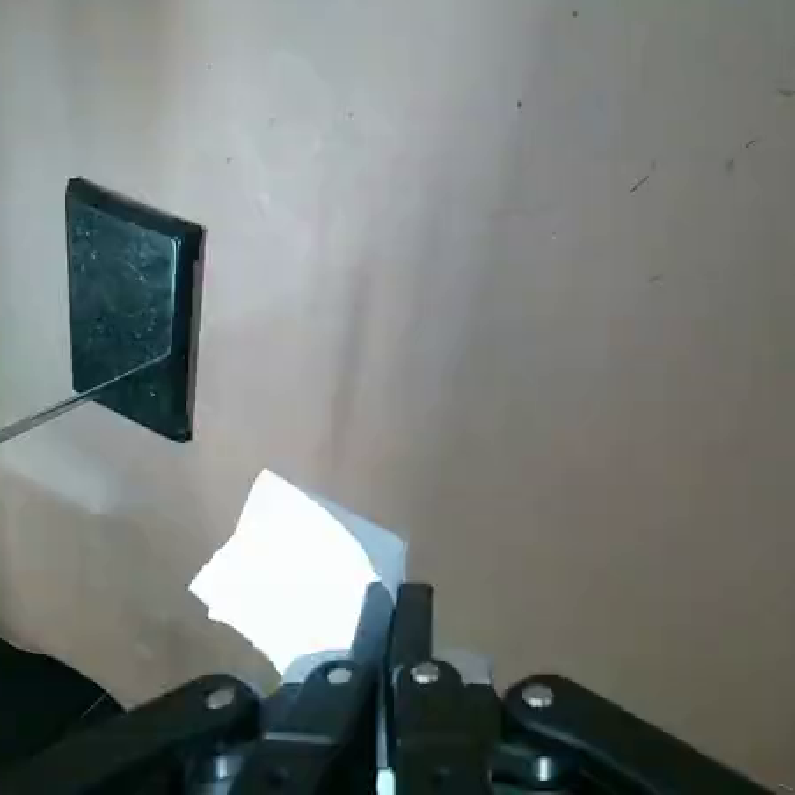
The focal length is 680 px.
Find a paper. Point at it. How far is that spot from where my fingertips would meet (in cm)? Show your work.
Where the fingertips would meet: pixel (402, 614), depth: about 15.6 cm
Paper: pixel (299, 561), depth: about 16.5 cm
Ahead = object depth - fingertip depth = 16.5 - 15.6 = 0.9 cm
Right of the fingertips: about -2.6 cm
Down from the fingertips: about -0.9 cm
Straight-line distance = sqrt(ahead^2 + right^2 + down^2) = sqrt(0.9^2 + (-2.6)^2 + (-0.9)^2) = 2.9 cm
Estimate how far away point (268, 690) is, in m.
0.729
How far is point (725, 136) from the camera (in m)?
0.369
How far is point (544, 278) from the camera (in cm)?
43.9
